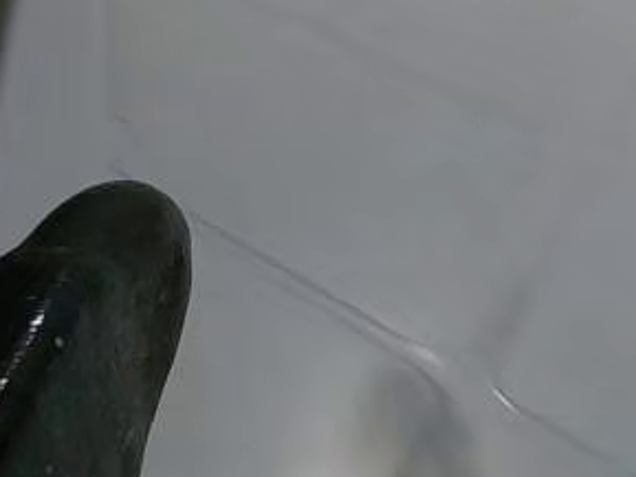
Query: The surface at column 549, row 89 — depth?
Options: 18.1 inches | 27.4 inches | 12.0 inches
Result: 12.0 inches
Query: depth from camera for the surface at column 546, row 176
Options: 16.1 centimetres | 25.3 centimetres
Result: 25.3 centimetres
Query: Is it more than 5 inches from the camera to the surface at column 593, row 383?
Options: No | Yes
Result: Yes
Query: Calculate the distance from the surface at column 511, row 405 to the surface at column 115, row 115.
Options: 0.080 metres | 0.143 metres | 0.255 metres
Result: 0.143 metres
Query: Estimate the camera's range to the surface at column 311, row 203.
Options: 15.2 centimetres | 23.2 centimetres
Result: 23.2 centimetres
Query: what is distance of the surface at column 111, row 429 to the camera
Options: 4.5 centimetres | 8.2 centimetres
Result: 8.2 centimetres
